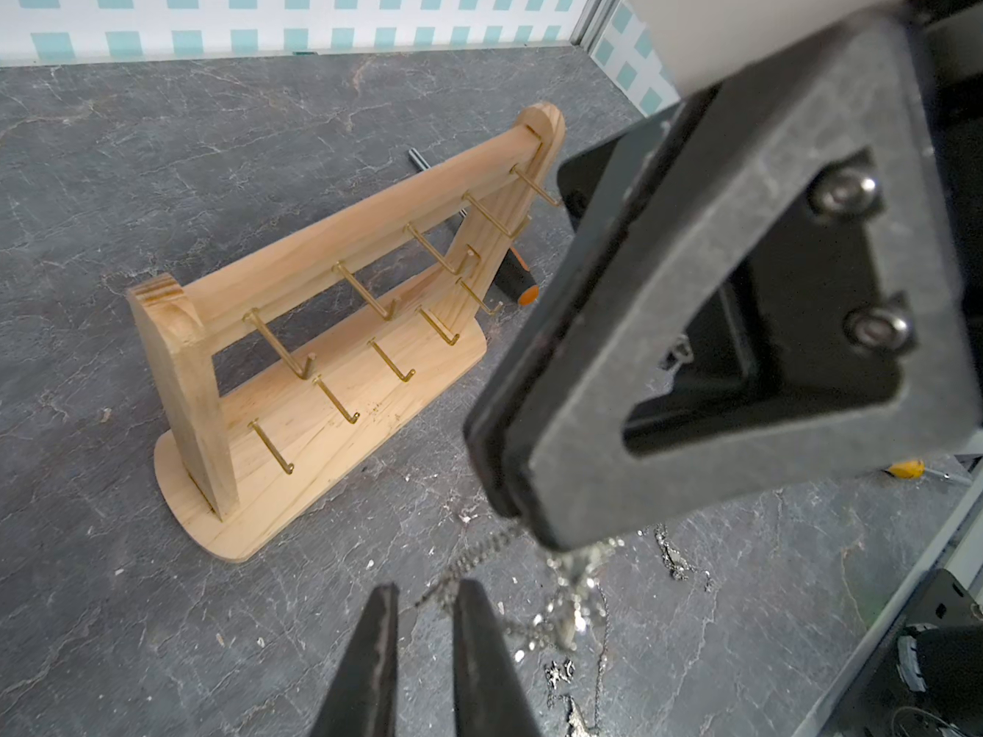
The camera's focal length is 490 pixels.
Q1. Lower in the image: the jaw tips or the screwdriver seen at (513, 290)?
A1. In the image, the jaw tips appear lower than the screwdriver seen at (513, 290).

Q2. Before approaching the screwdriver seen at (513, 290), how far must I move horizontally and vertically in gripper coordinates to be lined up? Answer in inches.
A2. Shift 3.1in right and 2.9in down.

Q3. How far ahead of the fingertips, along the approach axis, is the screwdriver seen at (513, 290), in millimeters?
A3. Roughly 346mm ahead of the tips.

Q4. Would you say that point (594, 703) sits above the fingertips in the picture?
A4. No.

